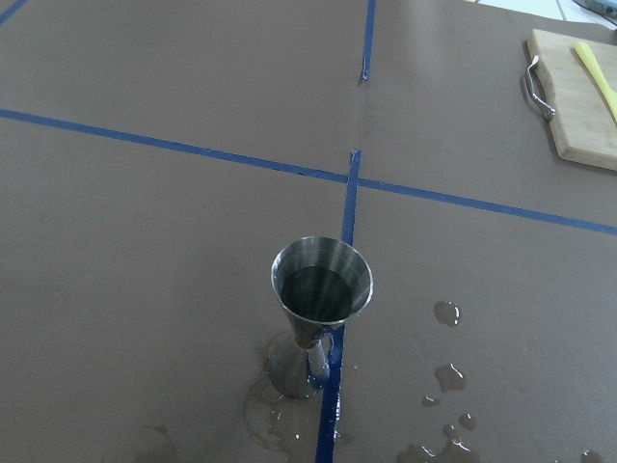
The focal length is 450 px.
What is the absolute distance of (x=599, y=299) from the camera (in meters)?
0.36

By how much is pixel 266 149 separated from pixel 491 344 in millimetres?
254

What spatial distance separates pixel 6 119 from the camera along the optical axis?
402 mm

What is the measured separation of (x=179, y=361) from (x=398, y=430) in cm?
14.7

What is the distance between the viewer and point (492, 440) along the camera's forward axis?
28.6 centimetres

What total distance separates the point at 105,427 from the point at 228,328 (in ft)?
0.30

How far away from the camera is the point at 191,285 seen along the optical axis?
326mm

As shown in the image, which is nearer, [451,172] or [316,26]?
[451,172]

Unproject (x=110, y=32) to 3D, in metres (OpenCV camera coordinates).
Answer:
(-0.222, -0.225, 0.499)

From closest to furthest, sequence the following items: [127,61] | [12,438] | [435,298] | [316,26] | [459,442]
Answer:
[12,438] → [459,442] → [435,298] → [127,61] → [316,26]

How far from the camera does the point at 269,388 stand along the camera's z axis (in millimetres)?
288

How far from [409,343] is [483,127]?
0.28 m

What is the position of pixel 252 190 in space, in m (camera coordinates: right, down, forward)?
(-0.049, -0.038, 0.388)

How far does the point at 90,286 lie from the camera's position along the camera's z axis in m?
0.32

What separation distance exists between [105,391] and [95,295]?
69 millimetres

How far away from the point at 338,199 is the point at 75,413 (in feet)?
0.82

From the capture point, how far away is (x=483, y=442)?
0.935 feet

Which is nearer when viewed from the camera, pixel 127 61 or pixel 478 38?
pixel 127 61

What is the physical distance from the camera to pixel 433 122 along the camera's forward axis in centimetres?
47.7

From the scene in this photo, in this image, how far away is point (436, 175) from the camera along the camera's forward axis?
42.9cm

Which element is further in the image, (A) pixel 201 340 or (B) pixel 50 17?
(B) pixel 50 17

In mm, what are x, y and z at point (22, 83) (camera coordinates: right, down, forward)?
(-278, -146, 432)

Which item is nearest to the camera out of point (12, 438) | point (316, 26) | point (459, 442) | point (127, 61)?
point (12, 438)
